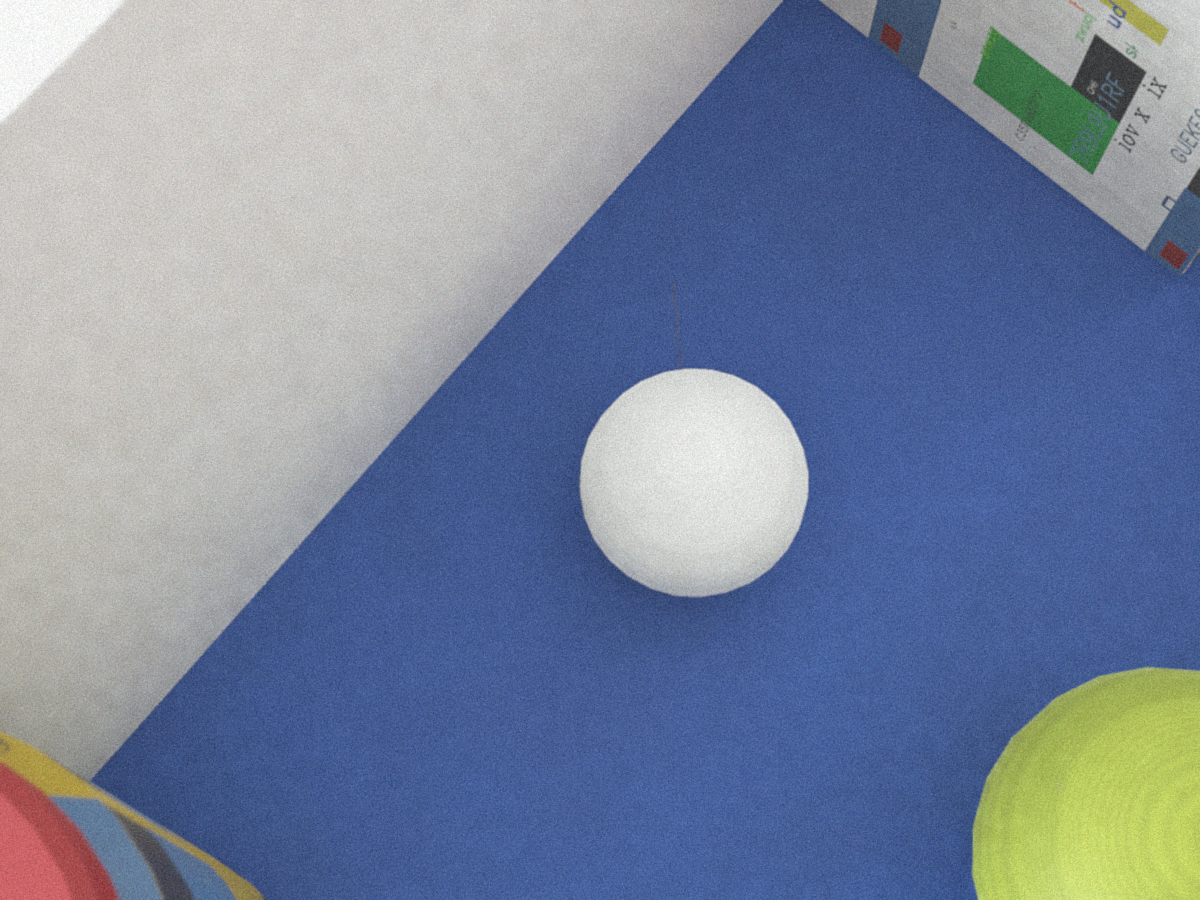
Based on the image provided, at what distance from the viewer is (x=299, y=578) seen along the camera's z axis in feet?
1.154

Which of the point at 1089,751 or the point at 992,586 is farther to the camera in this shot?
the point at 992,586

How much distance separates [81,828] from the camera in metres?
0.216

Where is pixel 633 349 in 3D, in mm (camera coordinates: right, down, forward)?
(6, -19, 366)

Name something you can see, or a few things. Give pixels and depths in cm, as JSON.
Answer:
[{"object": "ball", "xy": [694, 482], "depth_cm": 31.7}]

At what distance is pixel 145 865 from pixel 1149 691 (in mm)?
158

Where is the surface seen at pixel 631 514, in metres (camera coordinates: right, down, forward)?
(0.005, 0.011, 0.321)

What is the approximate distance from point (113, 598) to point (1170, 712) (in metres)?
0.162

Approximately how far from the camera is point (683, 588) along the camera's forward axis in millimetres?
328

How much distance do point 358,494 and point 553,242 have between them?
60 mm

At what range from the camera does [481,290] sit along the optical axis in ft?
1.142

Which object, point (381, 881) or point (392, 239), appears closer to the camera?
point (392, 239)

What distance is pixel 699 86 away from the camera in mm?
380

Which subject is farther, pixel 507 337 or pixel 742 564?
pixel 507 337

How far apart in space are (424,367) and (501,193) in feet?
0.132

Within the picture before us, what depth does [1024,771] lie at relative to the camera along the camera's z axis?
299 millimetres

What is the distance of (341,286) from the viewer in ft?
0.958

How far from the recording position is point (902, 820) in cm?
33.7
